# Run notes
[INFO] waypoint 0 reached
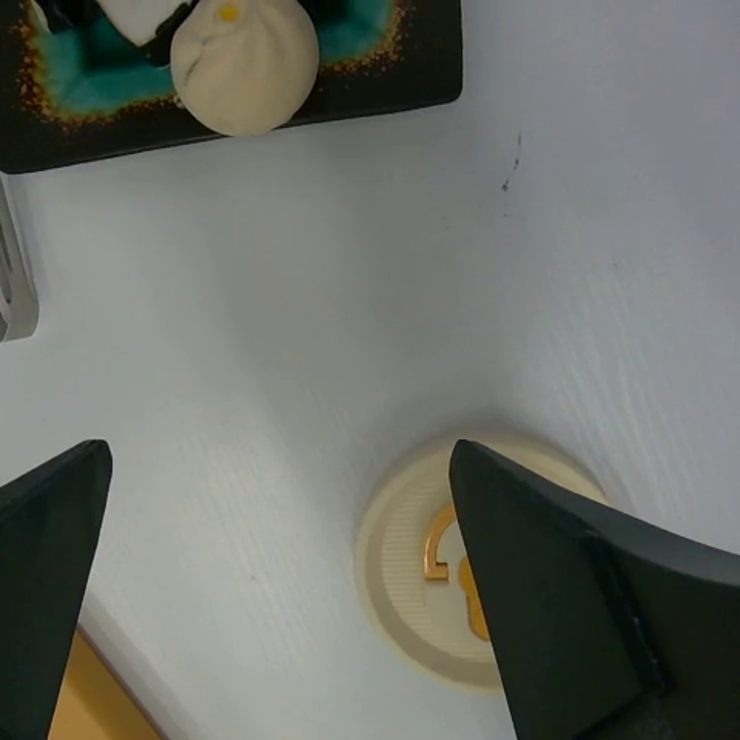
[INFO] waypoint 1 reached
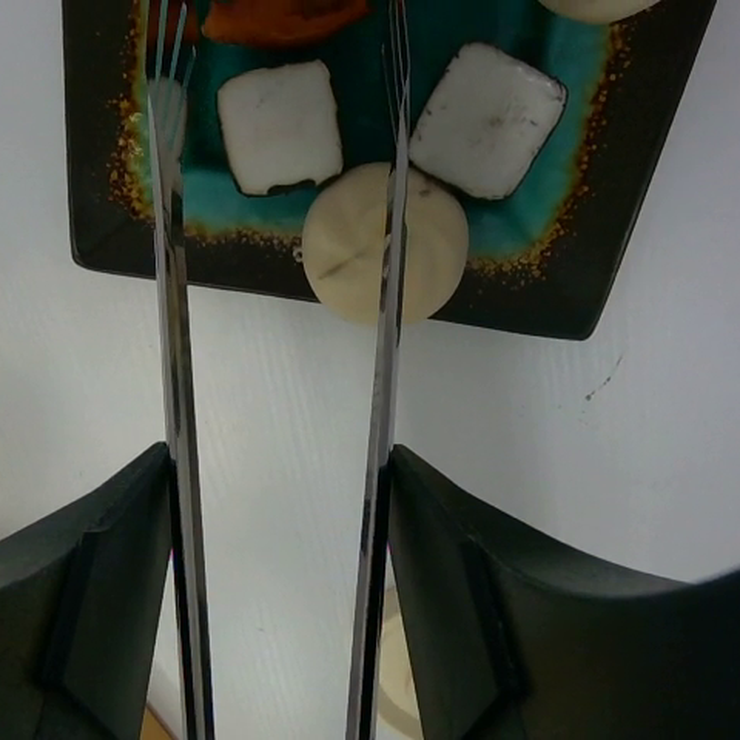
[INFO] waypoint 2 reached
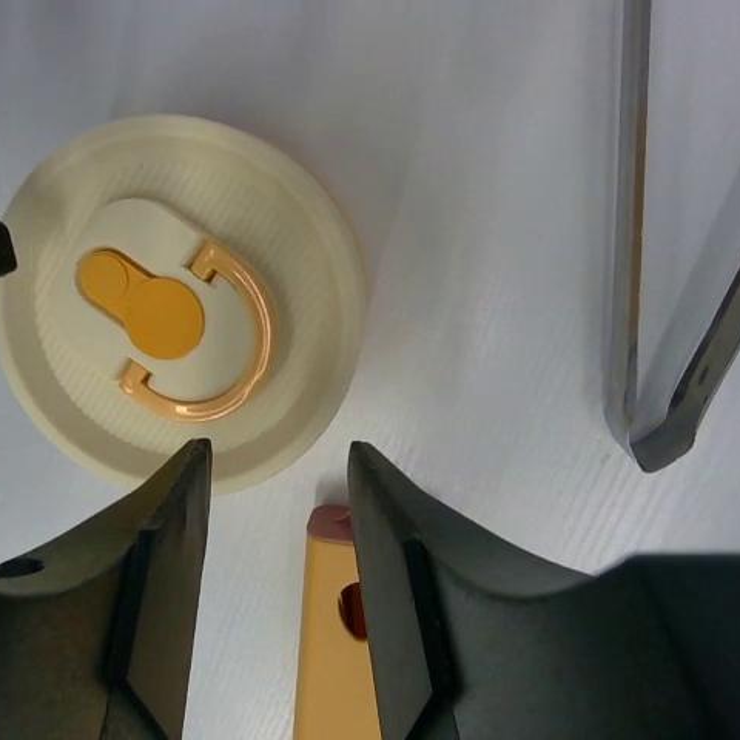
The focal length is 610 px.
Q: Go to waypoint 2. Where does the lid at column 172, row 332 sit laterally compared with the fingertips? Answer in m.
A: Should be 0.032m left.
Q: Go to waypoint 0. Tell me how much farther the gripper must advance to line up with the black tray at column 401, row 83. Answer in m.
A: 0.160m more.
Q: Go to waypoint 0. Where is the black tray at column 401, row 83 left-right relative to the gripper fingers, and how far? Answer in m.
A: Just about 0.048m right.
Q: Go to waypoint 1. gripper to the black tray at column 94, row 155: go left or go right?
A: From what I can see, left.
